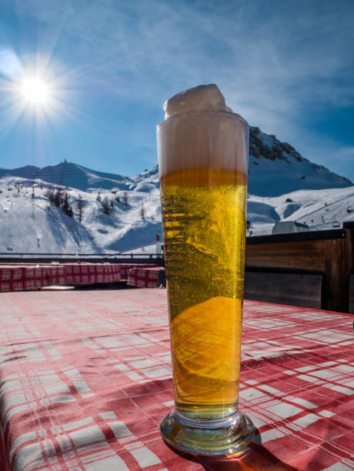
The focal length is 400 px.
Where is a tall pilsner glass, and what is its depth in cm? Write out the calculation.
Location: (205, 277)
Opposite edges: (203, 111), (210, 455)
Size in pixels = √((210 - 203)² + (455 - 111)²) = 344 px
Real size ≈ 24.8 cm
Depth = focal length × real size / size in pixels = 400 × 24.8 / 344 = 28.8 cm
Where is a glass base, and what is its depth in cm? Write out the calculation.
Location: (208, 435)
Opposite edges: (161, 432), (252, 437)
Size in pixels = √((252 - 161)² + (437 - 432)²) = 91 px
Real size ≈ 6.2 cm
Depth = focal length × real size / size in pixels = 400 × 6.2 / 91 = 27.3 cm
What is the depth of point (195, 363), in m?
0.28
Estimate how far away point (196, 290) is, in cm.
28.6
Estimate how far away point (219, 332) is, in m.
0.28
